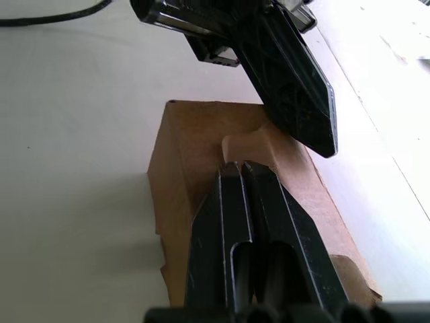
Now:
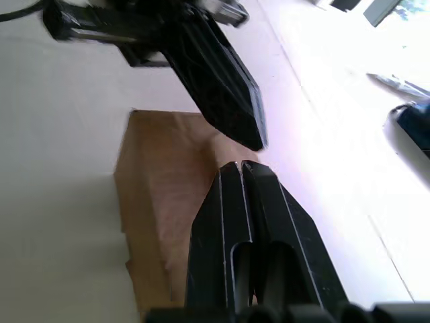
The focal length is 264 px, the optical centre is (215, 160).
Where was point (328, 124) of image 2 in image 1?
[376, 116]
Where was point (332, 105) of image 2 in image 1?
[380, 96]
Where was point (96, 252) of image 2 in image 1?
[129, 254]
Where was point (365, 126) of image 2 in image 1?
[419, 119]
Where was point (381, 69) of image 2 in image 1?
out of view
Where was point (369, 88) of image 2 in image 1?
[421, 76]
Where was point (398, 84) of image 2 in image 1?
out of view
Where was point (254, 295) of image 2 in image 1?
on the gripper
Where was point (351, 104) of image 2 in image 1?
[401, 94]
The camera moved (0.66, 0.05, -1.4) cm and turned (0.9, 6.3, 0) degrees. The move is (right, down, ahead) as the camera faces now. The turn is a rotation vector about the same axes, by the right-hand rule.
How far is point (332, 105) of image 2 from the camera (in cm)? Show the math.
In image 1: (380, 96)
Lens distortion: small
Corrected for the turn = (380, 96) rotated by (-0.9, -6.3, 0) degrees = (342, 104)
Parallax in x = 342 − 332 = 10 px
Pixels from centre = 342 − 215 = 127 px
Depth = (focal length × move right − pixels from centre × move ahead) ÷ parallax = (264 × 0.66 − 127 × (-1.4)) ÷ 10 = (174.24 − (-177.8)) ÷ 10 = 352.04 ÷ 10 = 35.2 cm
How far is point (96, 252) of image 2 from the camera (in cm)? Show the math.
In image 1: (129, 254)
Lens distortion: small
Corrected for the turn = (129, 254) rotated by (-0.9, -6.3, 0) degrees = (95, 263)
Parallax in y = 263 − 252 = 11 px
Pixels from centre = 263 − 160 = 103 px
Depth = (focal length × move down − pixels from centre × move ahead) ÷ parallax = (264 × 0.05 − 103 × (-1.4)) ÷ 11 = (13.2 − (-144.2)) ÷ 11 = 157.4 ÷ 11 = 14.3 cm
